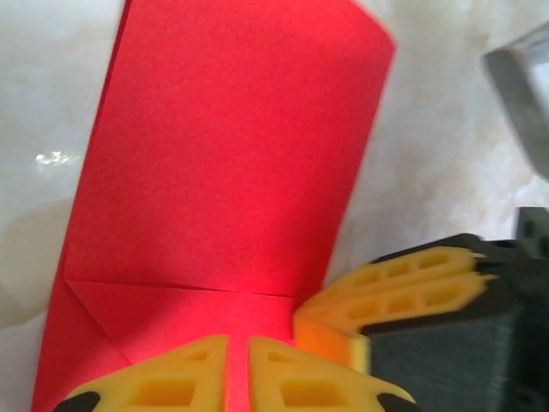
**Question:** Move the end effector until it points at the red paper located at x=240, y=96 — how far in each direction, sideways and vertical?
**Answer:** 0.0 centimetres right and 5.5 centimetres up.

**Question:** Depth to the red paper located at x=240, y=96, please.
**Answer:** 11.0 centimetres.

